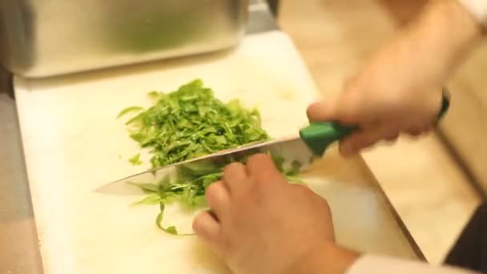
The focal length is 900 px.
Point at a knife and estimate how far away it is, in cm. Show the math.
Pixel: (275, 147)
Edges: (95, 191), (448, 106)
Apparent span = √((448 - 95)² + (191 - 106)²) = 363 px
Real span ≈ 34.7 cm
Distance from the camera = focal length × real span / apparent span = 900 × 34.7 / 363 = 86.0 cm
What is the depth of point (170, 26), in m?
0.945
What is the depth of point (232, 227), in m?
0.783
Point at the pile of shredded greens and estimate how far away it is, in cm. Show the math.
Pixel: (192, 139)
Edges: (133, 163), (259, 117)
Apparent span = √((259 - 133)² + (163 - 117)²) = 134 px
Real span ≈ 13.7 cm
Distance from the camera = focal length × real span / apparent span = 900 × 13.7 / 134 = 92.0 cm
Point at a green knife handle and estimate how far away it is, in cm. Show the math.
Pixel: (338, 130)
Edges: (301, 139), (448, 105)
Apparent span = √((448 - 301)² + (139 - 105)²) = 151 px
Real span ≈ 13.3 cm
Distance from the camera = focal length × real span / apparent span = 900 × 13.3 / 151 = 79.3 cm
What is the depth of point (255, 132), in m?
0.914
